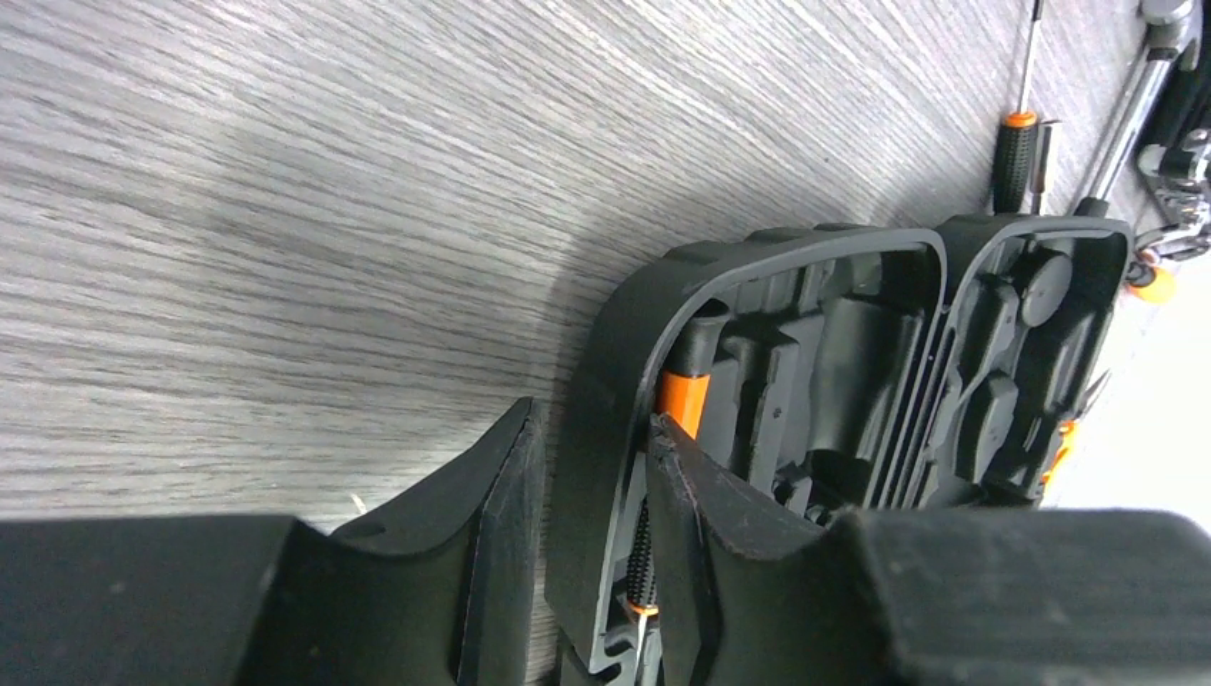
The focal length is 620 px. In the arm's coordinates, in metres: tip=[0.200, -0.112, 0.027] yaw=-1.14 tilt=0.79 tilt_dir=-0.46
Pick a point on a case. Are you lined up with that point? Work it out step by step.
Case: at (888, 343)
Spot straight below the gripper: (592, 420)
Error right in the image ≈ 0.111 m
Error up in the image ≈ -0.004 m
Image right, in the arm's axes = (cos(yaw), sin(yaw)) = (cos(-1.14), sin(-1.14)) = (0.418, -0.909)
Image up, in the arm's axes = (-sin(yaw), cos(yaw)) = (0.909, 0.418)
Move = error right × image right + error up × image up = 0.111 × (0.418, -0.909) + (-0.004) × (0.909, 0.418) = (0.043, -0.103) m
Goal = tip + move = (0.200, -0.112) + (0.043, -0.103) = (0.243, -0.215) m
Distance to move = √(0.043² + (-0.103)²) = 0.112 m
Lined up (within 0.02 m)? 0.112 ≥ 0.02, so no
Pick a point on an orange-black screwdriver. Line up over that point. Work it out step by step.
Orange-black screwdriver: at (1020, 127)
Spot straight below the gripper: (592, 420)
Error right in the image ≈ 0.233 m
Error up in the image ≈ 0.058 m
Image right, in the arm's axes = (cos(yaw), sin(yaw)) = (cos(-1.14), sin(-1.14)) = (0.418, -0.909)
Image up, in the arm's axes = (-sin(yaw), cos(yaw)) = (0.909, 0.418)
Move = error right × image right + error up × image up = 0.233 × (0.418, -0.909) + 0.058 × (0.909, 0.418) = (0.150, -0.188) m
Goal = tip + move = (0.200, -0.112) + (0.150, -0.188) = (0.350, -0.300) m
Distance to move = √(0.150² + (-0.188)²) = 0.241 m
Lined up before moving (within 0.02 m)? 0.241 ≥ 0.02, so no
